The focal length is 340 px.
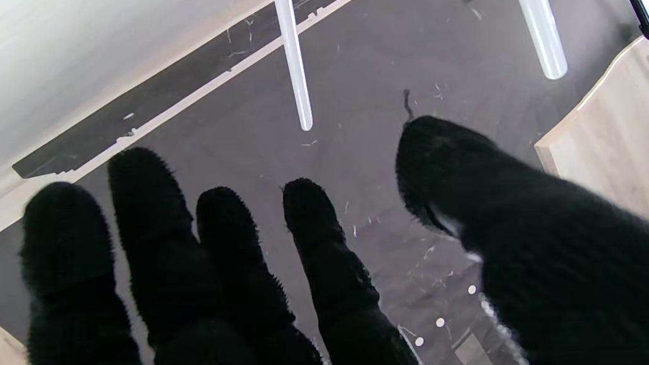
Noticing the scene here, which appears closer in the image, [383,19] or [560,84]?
[383,19]

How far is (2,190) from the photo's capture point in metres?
0.441

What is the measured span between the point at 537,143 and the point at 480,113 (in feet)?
0.529

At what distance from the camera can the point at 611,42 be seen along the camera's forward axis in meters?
0.830

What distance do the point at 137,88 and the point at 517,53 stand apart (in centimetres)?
71.8

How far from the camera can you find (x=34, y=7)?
0.217 meters

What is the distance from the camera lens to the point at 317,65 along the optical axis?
57.4 centimetres

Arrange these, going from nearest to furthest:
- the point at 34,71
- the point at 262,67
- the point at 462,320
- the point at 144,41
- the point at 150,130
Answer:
the point at 34,71, the point at 144,41, the point at 150,130, the point at 262,67, the point at 462,320

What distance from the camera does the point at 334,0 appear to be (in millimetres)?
580

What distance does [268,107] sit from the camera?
1.811 ft

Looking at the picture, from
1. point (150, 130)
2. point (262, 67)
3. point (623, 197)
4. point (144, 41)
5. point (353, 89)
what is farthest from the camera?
point (623, 197)

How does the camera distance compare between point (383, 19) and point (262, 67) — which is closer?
point (262, 67)

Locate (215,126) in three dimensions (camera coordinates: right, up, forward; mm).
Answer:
(-169, 86, 527)

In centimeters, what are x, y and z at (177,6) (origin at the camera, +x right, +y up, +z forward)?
(-16.1, 19.2, 37.2)

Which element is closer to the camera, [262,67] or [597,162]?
[262,67]

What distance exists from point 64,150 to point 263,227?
0.994 feet

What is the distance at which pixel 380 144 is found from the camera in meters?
0.618

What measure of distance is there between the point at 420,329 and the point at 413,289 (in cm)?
8.1

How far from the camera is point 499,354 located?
2.391ft

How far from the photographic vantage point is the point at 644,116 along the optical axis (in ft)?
2.864

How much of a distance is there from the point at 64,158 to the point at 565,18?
100.0 centimetres

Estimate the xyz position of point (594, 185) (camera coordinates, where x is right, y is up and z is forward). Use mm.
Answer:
(615, -8, 798)

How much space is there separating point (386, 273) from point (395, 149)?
22.7 cm
